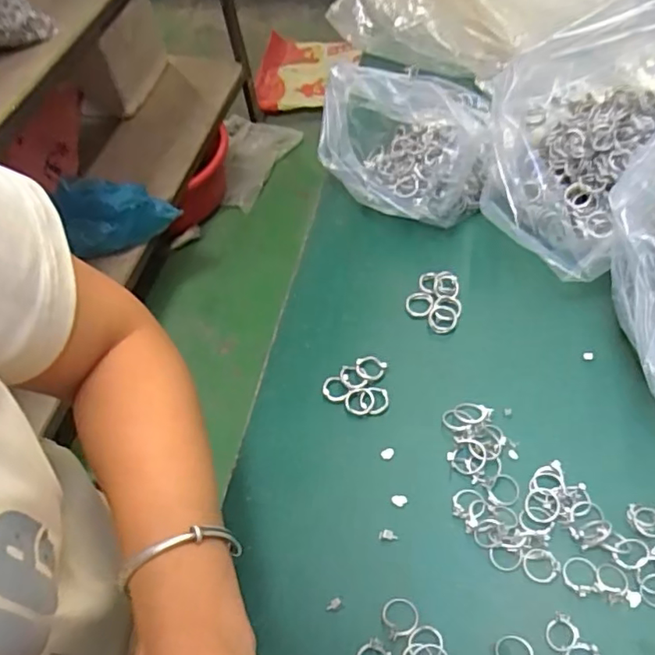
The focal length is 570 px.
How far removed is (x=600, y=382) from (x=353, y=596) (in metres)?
0.23

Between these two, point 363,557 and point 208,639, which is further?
point 363,557

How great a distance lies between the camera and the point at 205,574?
262 mm

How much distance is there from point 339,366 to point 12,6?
2.972 feet

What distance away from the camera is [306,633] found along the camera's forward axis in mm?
305

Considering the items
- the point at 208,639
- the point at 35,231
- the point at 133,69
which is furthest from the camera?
the point at 133,69

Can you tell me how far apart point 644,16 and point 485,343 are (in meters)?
0.27

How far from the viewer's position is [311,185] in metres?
1.60

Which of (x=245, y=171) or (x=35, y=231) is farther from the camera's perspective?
(x=245, y=171)

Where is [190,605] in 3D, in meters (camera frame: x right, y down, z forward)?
(-0.060, 0.125, 0.245)

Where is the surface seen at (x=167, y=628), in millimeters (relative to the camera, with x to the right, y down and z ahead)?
(-68, 130, 235)

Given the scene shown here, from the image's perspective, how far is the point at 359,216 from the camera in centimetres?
53.0

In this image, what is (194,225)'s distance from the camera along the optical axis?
150.7 centimetres

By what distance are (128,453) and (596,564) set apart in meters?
0.28

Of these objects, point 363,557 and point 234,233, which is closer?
point 363,557

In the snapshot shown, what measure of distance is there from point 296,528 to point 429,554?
8.5 cm

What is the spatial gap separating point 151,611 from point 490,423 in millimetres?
240

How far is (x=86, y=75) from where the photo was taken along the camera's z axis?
1.43 m

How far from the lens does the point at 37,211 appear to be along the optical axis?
1.005 feet

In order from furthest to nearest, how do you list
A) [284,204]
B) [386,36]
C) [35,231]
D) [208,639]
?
[284,204]
[386,36]
[35,231]
[208,639]

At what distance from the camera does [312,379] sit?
1.347ft

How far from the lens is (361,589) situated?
0.32 meters

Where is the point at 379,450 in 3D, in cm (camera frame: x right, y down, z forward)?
(3.7, 8.5, 37.8)
